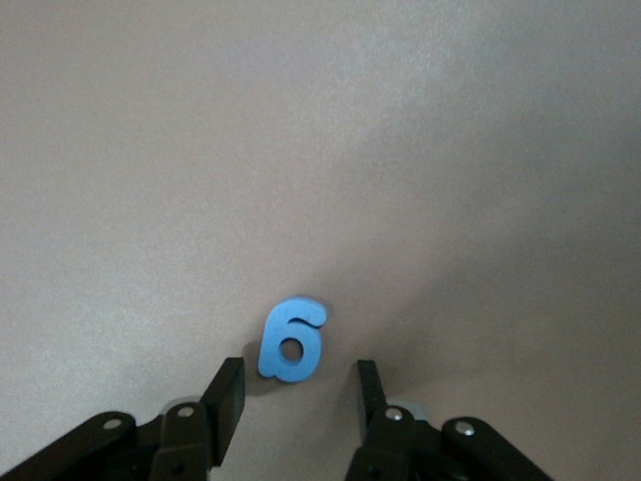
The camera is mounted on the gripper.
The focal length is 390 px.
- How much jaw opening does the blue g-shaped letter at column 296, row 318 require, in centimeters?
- 2.3 centimeters
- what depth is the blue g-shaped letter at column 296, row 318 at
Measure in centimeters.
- 15.4 centimeters
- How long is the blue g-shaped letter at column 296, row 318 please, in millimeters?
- 34 millimeters
